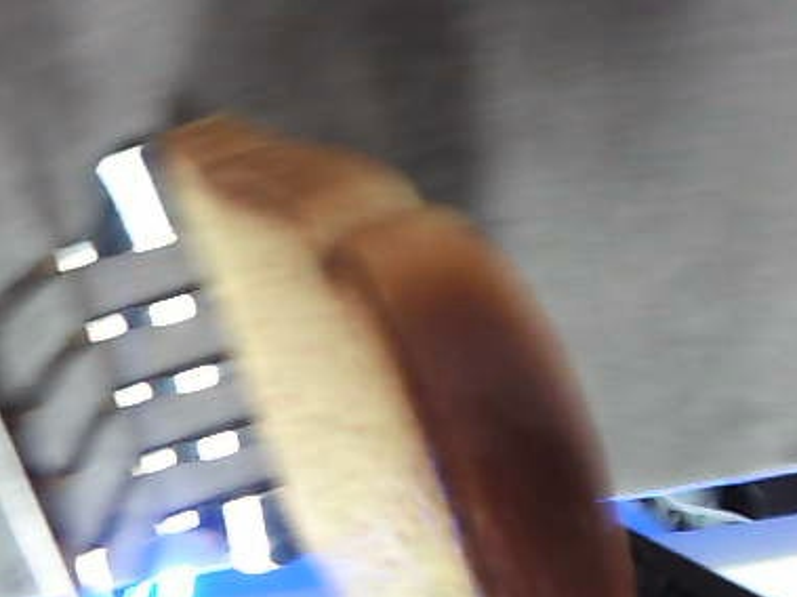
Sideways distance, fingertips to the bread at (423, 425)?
right: 1.5 cm
